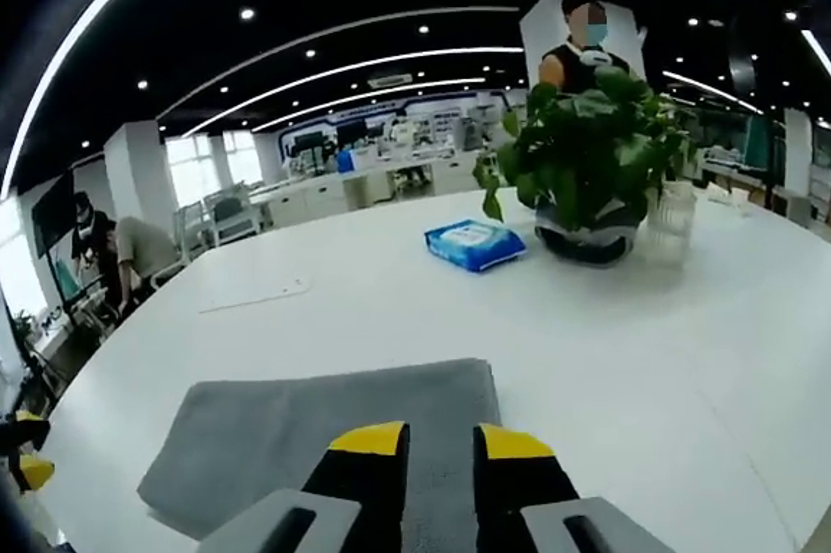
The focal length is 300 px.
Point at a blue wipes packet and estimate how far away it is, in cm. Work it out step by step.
Position in the image: (475, 246)
Opposite edges: (439, 255), (515, 234)
Span in pixels = √((515 - 439)² + (255 - 234)²) = 79 px
Actual span ≈ 13.7 cm
Distance = focal length · actual span / span in pixels = 300 · 13.7 / 79 = 52.0 cm
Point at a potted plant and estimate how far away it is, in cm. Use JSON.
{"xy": [590, 152], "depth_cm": 34.6}
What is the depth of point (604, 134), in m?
0.325
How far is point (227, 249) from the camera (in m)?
0.968
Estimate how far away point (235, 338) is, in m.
0.402
